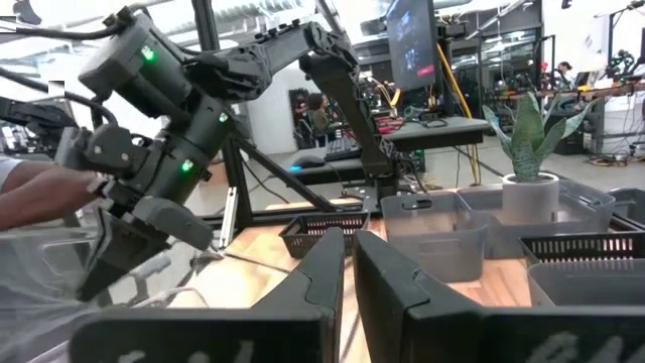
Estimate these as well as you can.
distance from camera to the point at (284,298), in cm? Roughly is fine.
6 centimeters.
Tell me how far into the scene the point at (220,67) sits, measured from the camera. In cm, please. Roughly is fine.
31 centimeters.
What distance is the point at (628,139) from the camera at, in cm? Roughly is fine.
370 centimeters.
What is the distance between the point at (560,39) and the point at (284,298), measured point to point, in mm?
5496 millimeters.
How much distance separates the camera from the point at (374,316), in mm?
85 millimeters.
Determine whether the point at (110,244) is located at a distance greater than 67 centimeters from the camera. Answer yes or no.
No.
